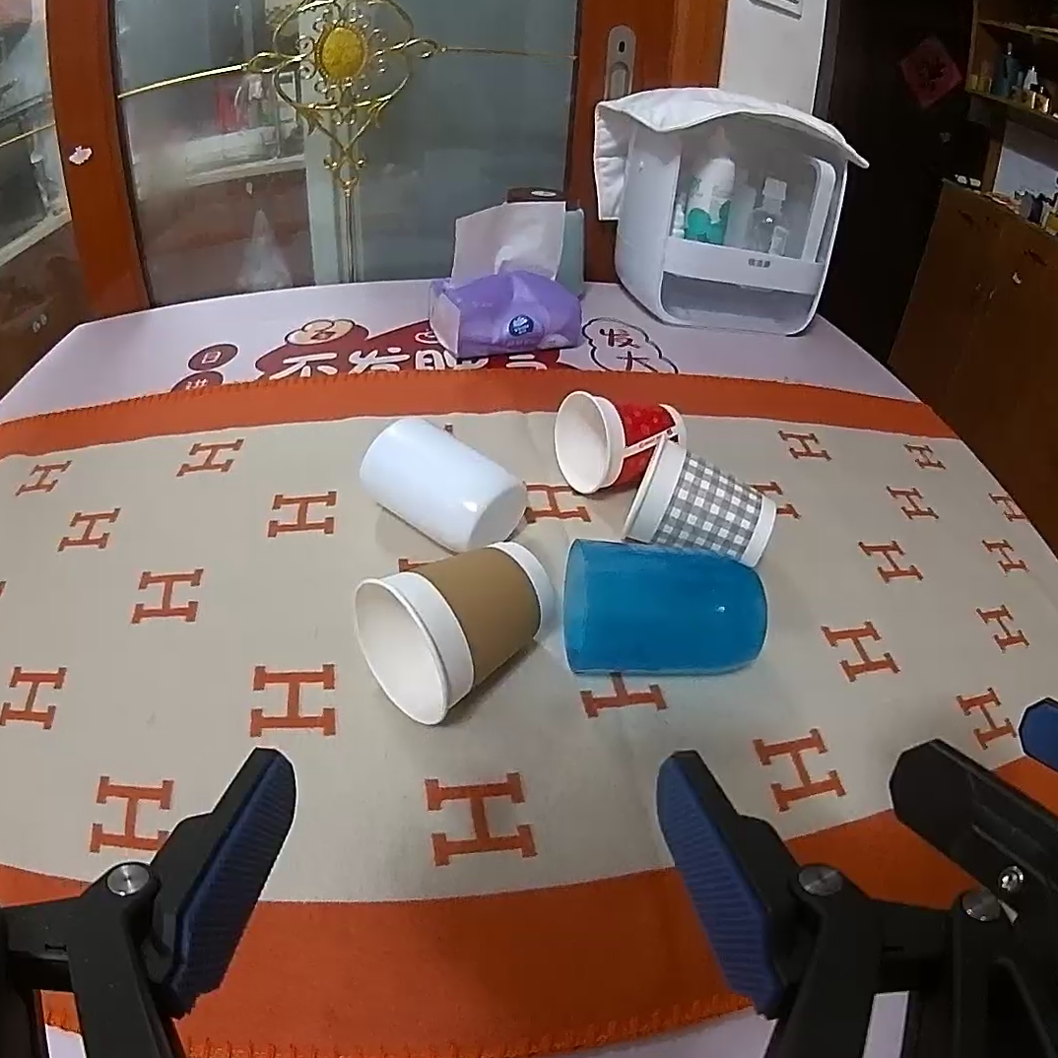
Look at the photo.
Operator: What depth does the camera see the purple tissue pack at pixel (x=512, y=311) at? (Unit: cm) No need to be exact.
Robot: Approx. 56 cm
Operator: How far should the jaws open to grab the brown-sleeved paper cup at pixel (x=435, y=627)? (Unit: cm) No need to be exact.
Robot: Approx. 6 cm
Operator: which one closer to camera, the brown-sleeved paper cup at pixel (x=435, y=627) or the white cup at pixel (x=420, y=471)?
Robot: The brown-sleeved paper cup
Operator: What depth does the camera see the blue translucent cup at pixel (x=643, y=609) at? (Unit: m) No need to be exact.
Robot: Approx. 0.29 m
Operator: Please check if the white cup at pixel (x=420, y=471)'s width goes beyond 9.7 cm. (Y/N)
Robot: N
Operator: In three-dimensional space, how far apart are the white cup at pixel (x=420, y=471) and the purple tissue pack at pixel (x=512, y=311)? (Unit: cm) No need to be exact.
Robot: Approx. 29 cm
